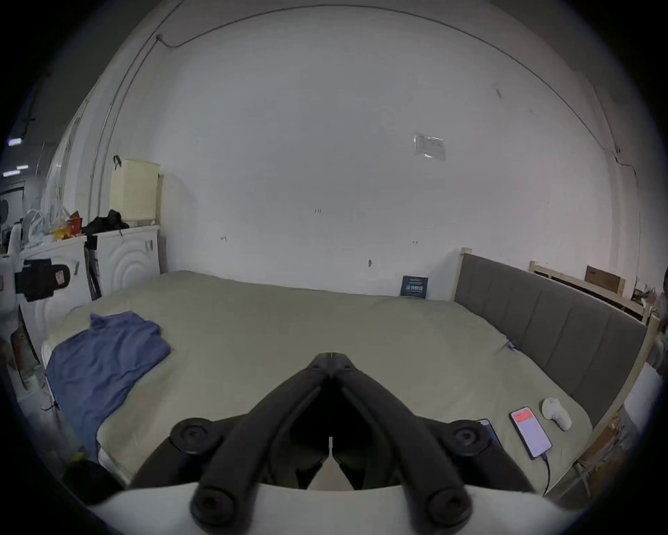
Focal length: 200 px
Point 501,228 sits 108.5 centimeters from the camera.
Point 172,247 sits 121.6 centimeters from the camera.
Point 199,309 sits 72.4 centimeters from the camera.
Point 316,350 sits 57.8 centimeters from the camera.
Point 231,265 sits 122.0 centimeters from the camera.
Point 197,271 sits 124.4 centimeters from the camera.
